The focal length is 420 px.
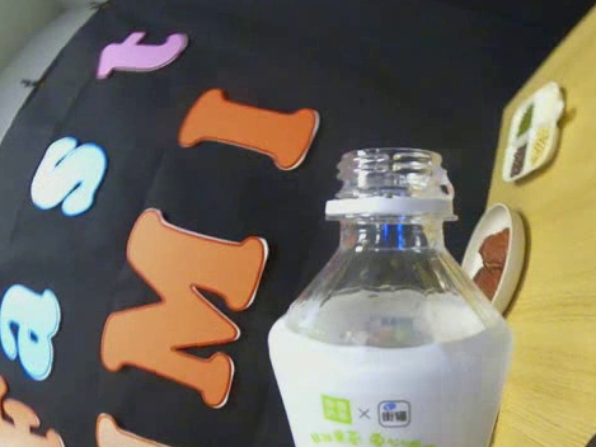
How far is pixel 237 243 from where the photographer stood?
2.422ft

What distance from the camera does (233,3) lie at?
0.99 meters

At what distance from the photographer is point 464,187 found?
2.387 ft

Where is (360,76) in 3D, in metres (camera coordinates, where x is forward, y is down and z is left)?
(0.838, -0.364, -0.114)

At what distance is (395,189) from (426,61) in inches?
34.74

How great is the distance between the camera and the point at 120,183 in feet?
2.73

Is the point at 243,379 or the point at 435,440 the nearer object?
the point at 435,440

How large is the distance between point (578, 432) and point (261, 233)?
0.61 metres

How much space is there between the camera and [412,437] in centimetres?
7.2

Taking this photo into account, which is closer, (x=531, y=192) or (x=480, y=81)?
(x=531, y=192)

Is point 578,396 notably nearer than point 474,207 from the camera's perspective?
Yes

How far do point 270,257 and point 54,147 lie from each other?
2.272 ft

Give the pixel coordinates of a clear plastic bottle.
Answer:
(392, 395)

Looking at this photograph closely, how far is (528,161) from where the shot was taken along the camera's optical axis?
0.52 m

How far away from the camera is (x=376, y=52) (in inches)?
33.72

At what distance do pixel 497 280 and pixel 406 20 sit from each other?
0.77 meters

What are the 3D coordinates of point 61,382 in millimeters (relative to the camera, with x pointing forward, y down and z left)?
(734, 347, 534)

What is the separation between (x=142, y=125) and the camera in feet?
2.87
